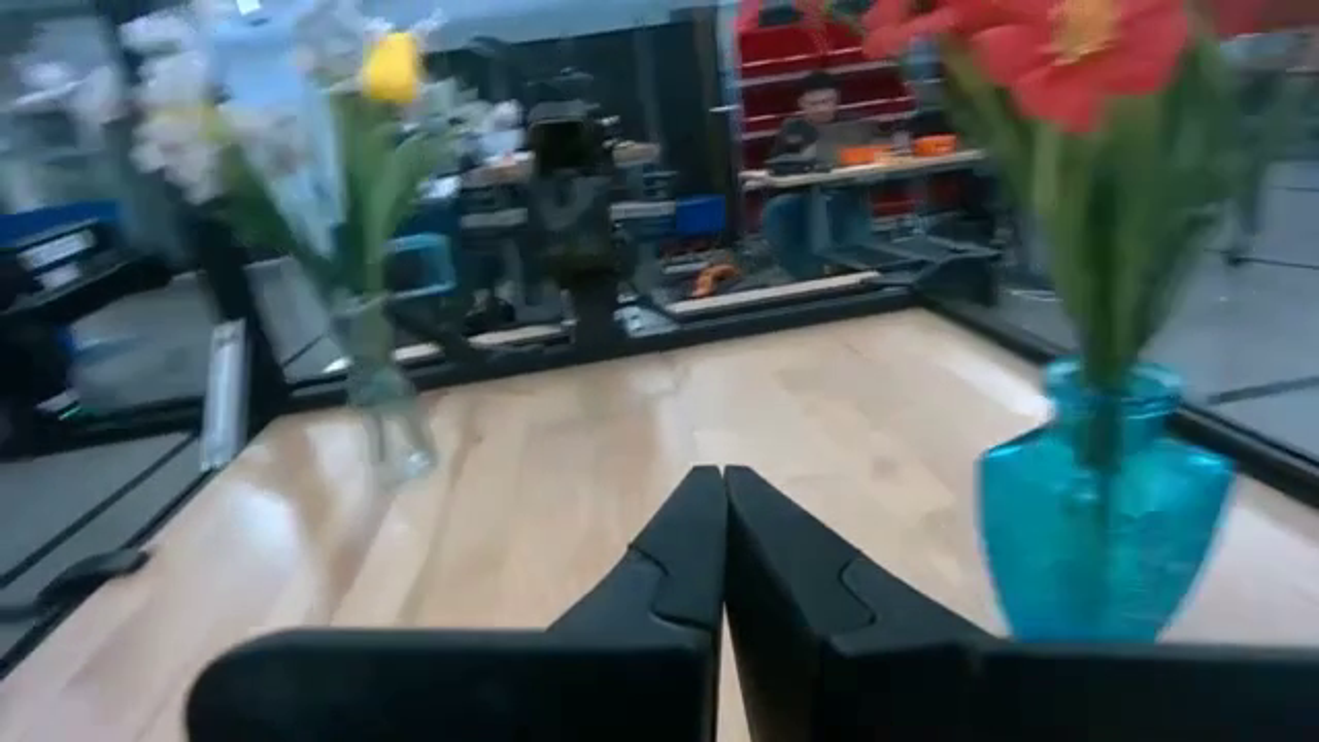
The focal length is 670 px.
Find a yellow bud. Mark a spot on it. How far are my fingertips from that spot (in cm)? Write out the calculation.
Where the fingertips would meet: pixel (727, 487), depth ≈ 10.9 cm
Yellow bud: pixel (392, 69), depth ≈ 43.7 cm
Ahead = object depth - fingertip depth = 43.7 - 10.9 = 32.8 cm
Right of the fingertips ≈ -19.0 cm
Down from the fingertips ≈ -22.1 cm
Straight-line distance = sqrt(ahead^2 + right^2 + down^2) = sqrt(32.8^2 + (-19.0)^2 + (-22.1)^2) = 43.9 cm
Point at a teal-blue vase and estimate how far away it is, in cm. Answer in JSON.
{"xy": [1101, 514], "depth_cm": 23.8}
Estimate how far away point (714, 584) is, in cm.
6.6
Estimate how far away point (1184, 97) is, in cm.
19.3
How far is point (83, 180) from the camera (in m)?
3.267
